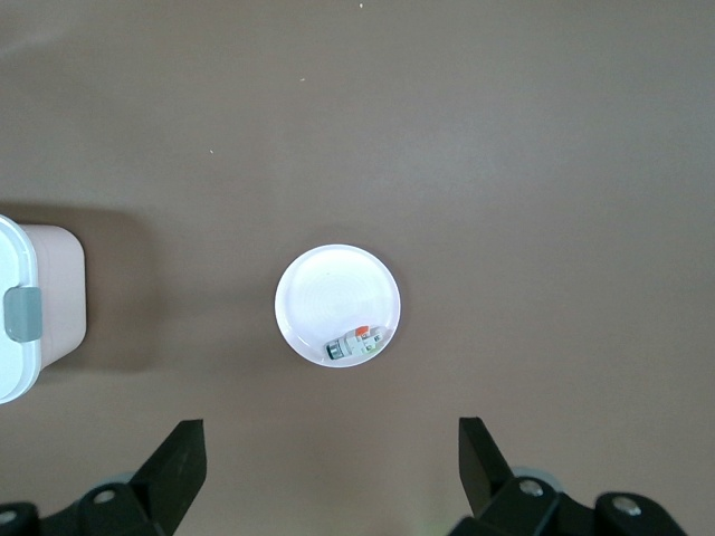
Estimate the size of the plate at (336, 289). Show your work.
Real size ≈ 18.5 cm
Edges: (275, 305), (400, 305)
Size in pixels = 400 − 275 = 125 px
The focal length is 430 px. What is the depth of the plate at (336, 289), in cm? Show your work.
Distance from the camera = focal length × real size / size in pixels = 430 × 18.5 / 125 = 63.6 cm
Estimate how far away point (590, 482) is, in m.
0.679
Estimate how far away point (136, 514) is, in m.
0.098
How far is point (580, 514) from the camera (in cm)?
10.1
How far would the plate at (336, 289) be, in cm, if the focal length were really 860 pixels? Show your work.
Distance from the camera = focal length × real size / size in pixels = 860 × 18.5 / 125 = 127.3 cm
